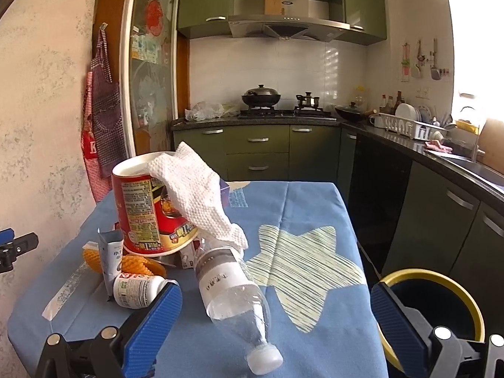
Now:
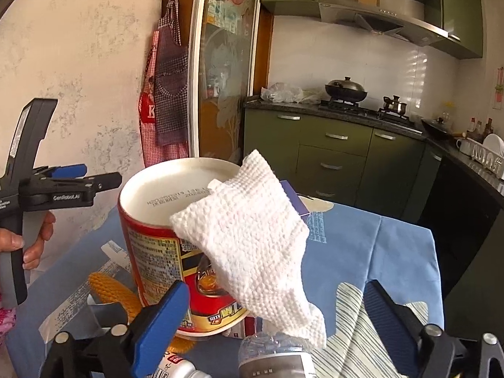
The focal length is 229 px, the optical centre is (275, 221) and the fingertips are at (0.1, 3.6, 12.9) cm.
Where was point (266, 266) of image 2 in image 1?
[196, 193]
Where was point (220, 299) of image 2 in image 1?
[175, 220]
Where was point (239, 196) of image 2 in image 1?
[177, 158]
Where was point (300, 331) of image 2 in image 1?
[227, 237]
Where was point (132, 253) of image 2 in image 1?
[123, 201]
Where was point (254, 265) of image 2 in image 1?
[190, 192]
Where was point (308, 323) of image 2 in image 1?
[231, 232]
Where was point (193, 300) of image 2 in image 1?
[160, 221]
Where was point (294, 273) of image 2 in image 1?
[215, 199]
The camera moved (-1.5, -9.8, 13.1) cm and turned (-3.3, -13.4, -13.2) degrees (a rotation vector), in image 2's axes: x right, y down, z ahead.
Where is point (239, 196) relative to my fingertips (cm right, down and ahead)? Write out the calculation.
Same point in image 1: (177, 158)
Lens distortion: too large to triangulate
Depth ≈ 14.2 cm
Right of the camera = (x - centre x) * depth / focal length = (239 - 275) * 14.2 / 229 = -2.2 cm
Down from the camera = (y - centre y) * depth / focal length = (196 - 221) * 14.2 / 229 = -1.6 cm
From the fingertips = (right, down, depth) - fingertips = (-2.2, -1.6, 14.2) - (0.1, 3.6, 12.9) = (-2.3, -5.2, 1.3) cm
Between the fingers? no
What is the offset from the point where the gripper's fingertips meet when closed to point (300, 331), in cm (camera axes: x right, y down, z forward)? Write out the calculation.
Same point in image 1: (227, 237)
Lens distortion: too large to triangulate
Depth ≈ 17.8 cm
Right of the camera ≈ 2.1 cm
Down from the camera ≈ 9.3 cm
From the fingertips = (right, down, depth) - fingertips = (2.1, 9.3, 17.8) - (0.1, 3.6, 12.9) = (2.0, 5.7, 4.9) cm
Between the fingers? no
